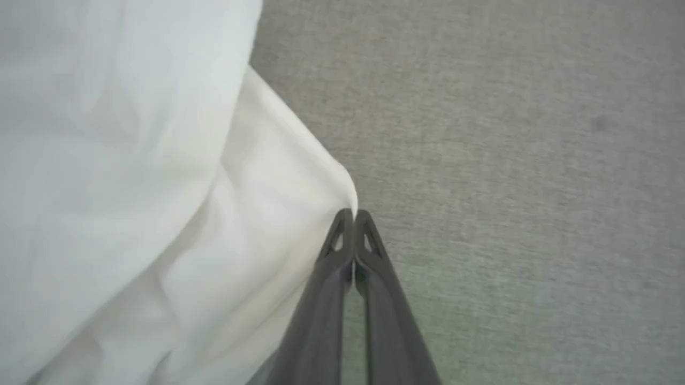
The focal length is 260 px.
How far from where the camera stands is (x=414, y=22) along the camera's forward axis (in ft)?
0.39

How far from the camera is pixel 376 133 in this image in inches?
4.33

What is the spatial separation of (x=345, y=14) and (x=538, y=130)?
0.10 m

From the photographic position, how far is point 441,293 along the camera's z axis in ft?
0.34

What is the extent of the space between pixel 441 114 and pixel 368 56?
1.59 inches

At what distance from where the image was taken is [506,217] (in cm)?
10.9

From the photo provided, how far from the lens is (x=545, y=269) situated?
0.353ft

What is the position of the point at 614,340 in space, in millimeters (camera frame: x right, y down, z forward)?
(115, 63, 106)

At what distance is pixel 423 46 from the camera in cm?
11.8

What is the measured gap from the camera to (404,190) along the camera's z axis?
0.11m

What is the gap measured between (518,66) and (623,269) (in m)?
0.10

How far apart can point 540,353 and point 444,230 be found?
0.06 meters

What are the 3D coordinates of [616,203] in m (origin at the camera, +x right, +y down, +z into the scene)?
(0.123, 0.005, 0.113)

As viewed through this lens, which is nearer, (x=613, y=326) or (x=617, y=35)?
(x=613, y=326)

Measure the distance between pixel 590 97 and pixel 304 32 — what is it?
13.6 cm

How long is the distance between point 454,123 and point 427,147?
0.055 ft

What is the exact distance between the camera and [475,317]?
0.339 ft

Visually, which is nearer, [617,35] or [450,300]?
[450,300]

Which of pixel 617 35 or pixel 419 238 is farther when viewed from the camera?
pixel 617 35

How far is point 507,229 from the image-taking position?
4.27 inches

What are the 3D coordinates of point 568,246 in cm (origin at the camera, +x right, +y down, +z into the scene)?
(9.6, 2.3, 11.0)
